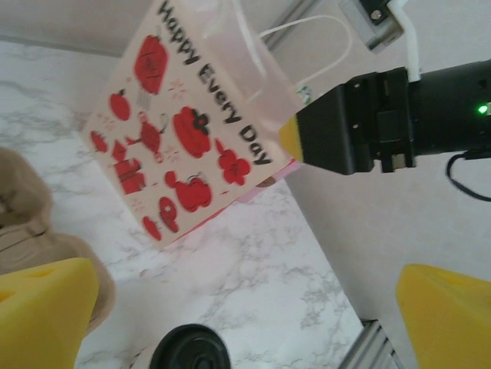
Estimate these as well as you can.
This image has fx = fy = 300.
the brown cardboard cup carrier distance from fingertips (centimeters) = 27.6
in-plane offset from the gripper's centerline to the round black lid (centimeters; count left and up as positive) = [5.3, -20.5]
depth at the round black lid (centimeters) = 28.7
